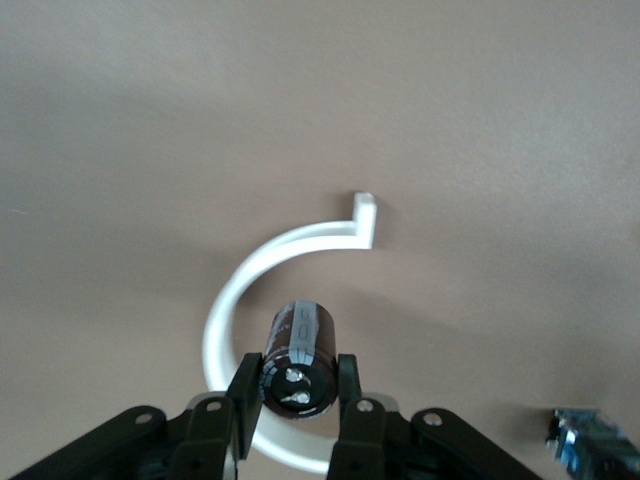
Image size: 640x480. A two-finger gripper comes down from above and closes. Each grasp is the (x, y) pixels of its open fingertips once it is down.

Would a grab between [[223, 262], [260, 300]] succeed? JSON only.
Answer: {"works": true}

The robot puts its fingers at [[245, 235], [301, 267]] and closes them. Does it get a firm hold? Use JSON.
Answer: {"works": true}

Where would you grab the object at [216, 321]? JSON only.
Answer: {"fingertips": [[236, 245], [277, 280]]}

